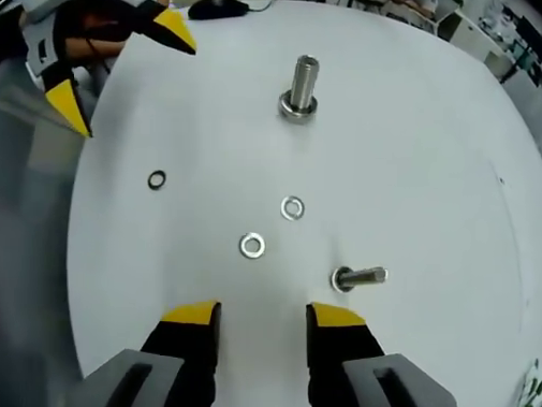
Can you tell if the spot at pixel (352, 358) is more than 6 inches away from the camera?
No
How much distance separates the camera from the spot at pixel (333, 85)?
9 inches
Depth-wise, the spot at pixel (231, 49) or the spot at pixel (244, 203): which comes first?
The spot at pixel (244, 203)
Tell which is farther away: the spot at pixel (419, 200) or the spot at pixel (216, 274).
The spot at pixel (419, 200)
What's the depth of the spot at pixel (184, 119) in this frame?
8 inches
